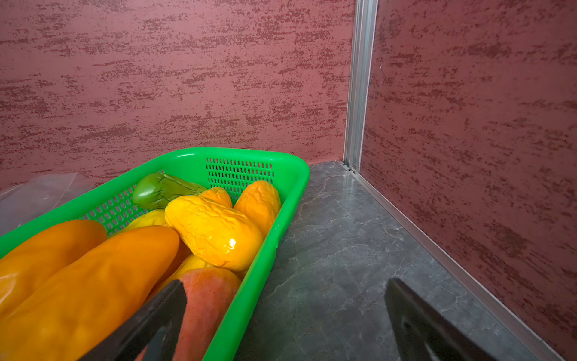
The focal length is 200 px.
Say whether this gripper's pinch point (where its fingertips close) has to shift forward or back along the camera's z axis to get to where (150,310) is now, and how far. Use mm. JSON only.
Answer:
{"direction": "back", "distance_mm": 18}

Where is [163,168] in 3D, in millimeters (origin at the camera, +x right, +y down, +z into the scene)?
(-206, -14, 345)

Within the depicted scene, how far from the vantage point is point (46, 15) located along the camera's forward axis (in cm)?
31.8

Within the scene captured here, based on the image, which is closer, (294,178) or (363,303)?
(363,303)

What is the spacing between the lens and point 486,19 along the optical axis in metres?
0.229

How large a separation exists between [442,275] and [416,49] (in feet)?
1.022

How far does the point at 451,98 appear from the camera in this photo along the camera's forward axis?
280 millimetres

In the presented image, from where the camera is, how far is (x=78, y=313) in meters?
0.122

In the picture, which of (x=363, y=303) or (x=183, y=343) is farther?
(x=363, y=303)

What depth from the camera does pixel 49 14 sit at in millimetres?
319

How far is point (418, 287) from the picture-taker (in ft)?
0.758

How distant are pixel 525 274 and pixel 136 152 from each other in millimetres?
647

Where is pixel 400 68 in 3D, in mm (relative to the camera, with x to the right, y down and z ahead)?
(207, -180, 361)

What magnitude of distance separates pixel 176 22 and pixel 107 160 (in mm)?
299

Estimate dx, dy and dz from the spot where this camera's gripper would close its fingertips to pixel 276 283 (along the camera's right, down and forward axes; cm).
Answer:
(-1.0, 6.9, 14.8)

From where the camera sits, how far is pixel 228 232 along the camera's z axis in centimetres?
17.6

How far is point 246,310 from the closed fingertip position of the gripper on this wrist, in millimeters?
47

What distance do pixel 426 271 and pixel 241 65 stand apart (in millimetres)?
441

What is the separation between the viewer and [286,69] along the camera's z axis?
43.1 centimetres

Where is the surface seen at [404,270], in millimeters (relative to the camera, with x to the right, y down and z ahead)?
(148, 108, 250)

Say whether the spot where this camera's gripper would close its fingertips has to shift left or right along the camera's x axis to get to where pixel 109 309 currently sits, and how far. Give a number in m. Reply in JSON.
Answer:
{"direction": "left", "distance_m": 0.115}

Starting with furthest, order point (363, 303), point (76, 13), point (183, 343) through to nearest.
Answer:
1. point (76, 13)
2. point (363, 303)
3. point (183, 343)

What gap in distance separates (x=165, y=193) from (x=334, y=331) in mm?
268

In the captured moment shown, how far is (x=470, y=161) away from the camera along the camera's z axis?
0.269 meters

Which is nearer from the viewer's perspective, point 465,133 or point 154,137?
point 465,133

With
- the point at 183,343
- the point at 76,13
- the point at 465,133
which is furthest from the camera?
the point at 76,13

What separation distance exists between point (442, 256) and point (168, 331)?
0.385m
